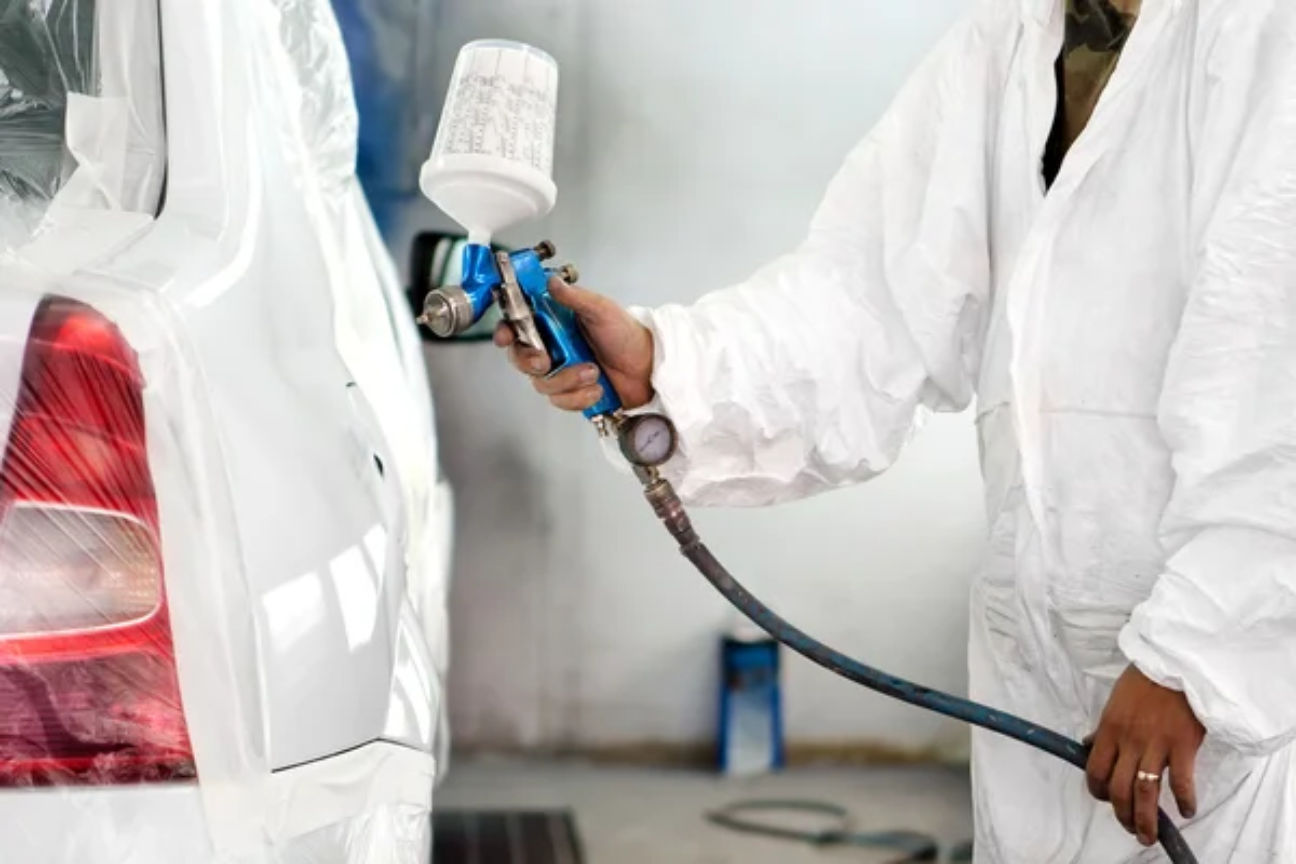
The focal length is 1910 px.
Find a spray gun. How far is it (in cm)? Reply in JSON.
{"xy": [502, 197], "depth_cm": 152.5}
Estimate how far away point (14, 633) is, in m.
1.242
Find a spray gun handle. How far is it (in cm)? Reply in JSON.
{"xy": [560, 322], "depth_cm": 164.1}
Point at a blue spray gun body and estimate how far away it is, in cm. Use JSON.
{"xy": [521, 312], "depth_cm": 157.6}
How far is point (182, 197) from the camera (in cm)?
145.4
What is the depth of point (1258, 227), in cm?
147.6
